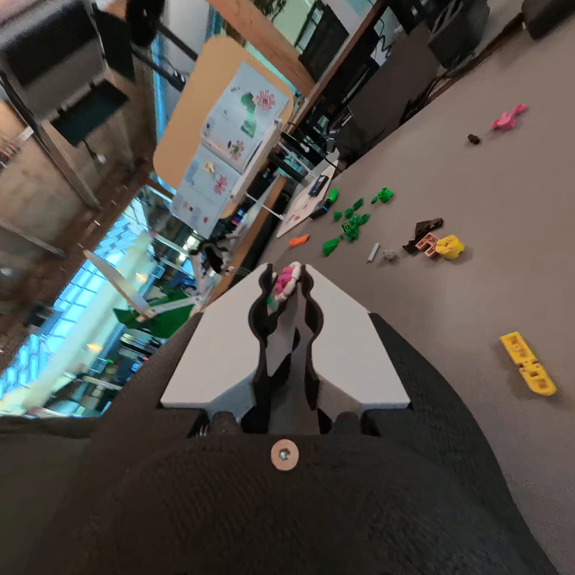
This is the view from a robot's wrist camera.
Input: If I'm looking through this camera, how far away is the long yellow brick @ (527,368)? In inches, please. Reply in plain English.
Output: The image puts the long yellow brick @ (527,368) at a depth of 4.5 inches.
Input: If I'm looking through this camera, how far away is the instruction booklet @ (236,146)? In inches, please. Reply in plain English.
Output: The image puts the instruction booklet @ (236,146) at a depth of 21.9 inches.
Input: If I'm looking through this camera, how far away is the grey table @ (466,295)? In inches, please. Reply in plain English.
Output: The image puts the grey table @ (466,295) at a depth of 6.4 inches.
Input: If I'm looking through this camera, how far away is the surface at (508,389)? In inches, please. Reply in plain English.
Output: The image puts the surface at (508,389) at a depth of 4.8 inches.
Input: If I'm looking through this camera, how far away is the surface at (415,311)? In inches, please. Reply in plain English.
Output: The image puts the surface at (415,311) at a depth of 7.6 inches.
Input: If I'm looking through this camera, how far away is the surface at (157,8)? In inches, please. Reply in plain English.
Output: The image puts the surface at (157,8) at a depth of 63.7 inches.
